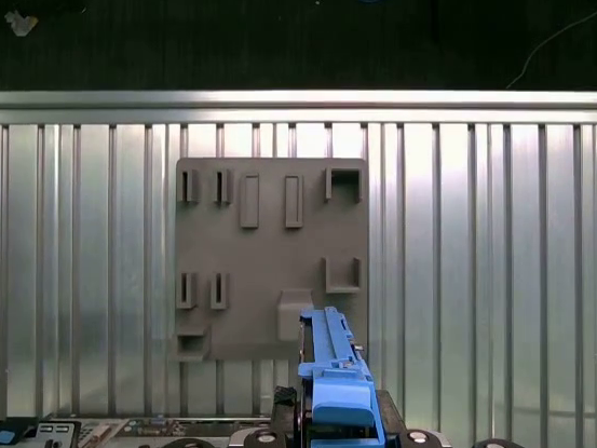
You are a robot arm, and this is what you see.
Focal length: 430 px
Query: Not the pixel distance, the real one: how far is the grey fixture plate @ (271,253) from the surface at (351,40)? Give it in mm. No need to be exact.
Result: 1031 mm
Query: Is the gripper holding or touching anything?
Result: It isn't clear whether the blue part at the bottom is being held or belongs to the gripper itself.
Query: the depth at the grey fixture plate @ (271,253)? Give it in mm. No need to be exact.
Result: 458 mm
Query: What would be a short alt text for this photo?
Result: Grey fixture board on a ribbed metal surface
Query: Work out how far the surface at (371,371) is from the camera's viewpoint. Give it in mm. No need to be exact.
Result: 466 mm
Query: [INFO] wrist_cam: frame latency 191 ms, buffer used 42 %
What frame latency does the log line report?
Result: 191 ms
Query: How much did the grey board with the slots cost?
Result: The photo can't show its price.
